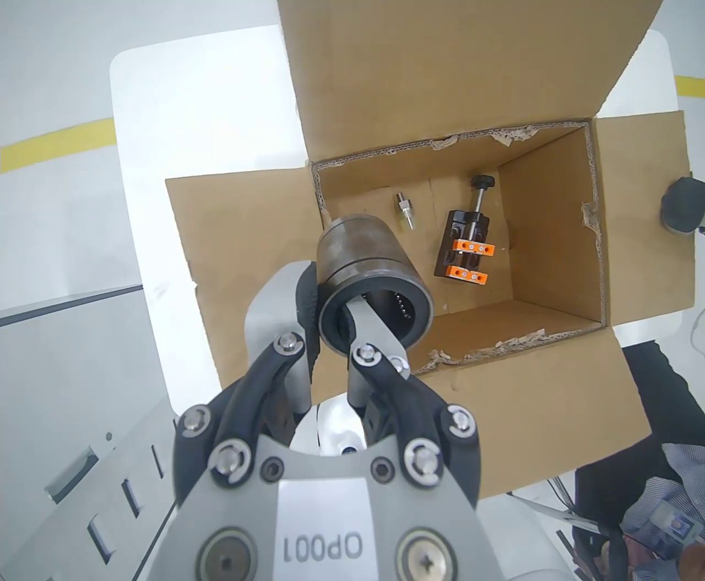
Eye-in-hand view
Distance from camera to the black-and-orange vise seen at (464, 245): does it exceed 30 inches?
No
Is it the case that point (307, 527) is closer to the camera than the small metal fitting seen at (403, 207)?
Yes
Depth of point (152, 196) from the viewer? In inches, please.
About 15.3 inches.
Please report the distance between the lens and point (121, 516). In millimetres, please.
625 millimetres from the camera.
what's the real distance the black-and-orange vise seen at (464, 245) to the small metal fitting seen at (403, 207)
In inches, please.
About 4.1 inches apart.
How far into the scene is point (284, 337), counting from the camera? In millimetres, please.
Close to 92 millimetres.
